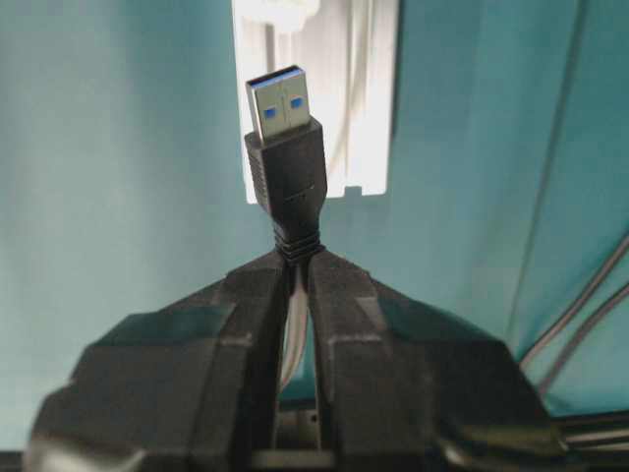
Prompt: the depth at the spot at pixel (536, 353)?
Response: 15.0 inches

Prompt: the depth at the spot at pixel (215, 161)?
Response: 11.2 inches

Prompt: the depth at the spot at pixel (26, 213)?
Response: 11.3 inches

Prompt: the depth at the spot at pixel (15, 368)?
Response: 13.1 inches

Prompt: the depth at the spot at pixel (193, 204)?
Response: 11.6 inches

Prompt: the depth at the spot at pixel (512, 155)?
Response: 12.1 inches

